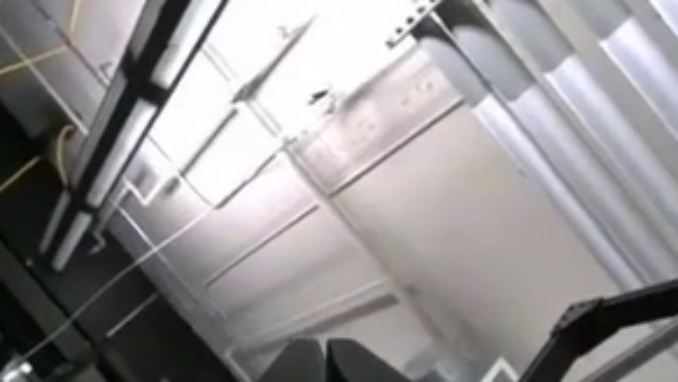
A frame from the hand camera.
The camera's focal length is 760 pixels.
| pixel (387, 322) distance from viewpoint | 2.877m |
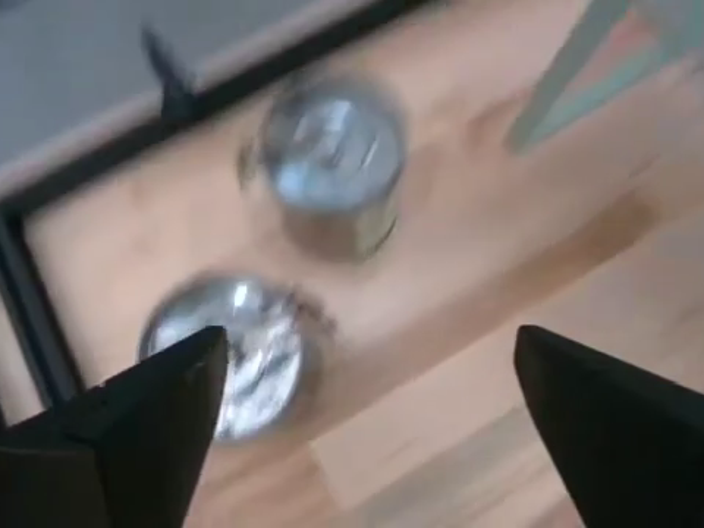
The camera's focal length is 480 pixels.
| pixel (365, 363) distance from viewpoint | 0.294m |
